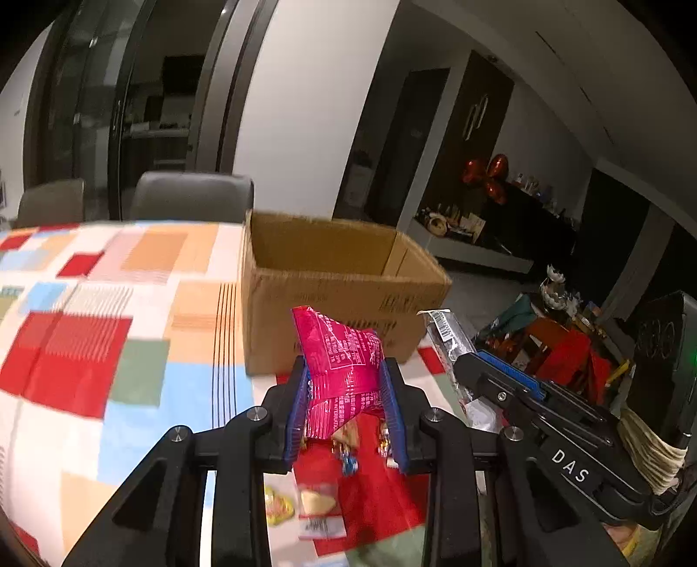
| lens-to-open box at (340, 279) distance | 24.6 centimeters |
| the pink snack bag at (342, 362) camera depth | 12.7 centimeters |
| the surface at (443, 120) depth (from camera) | 207.2 centimeters |
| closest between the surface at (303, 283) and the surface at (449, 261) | The surface at (303, 283) |
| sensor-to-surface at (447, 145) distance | 212.0 centimeters |
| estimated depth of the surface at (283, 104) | 104.0 centimeters |
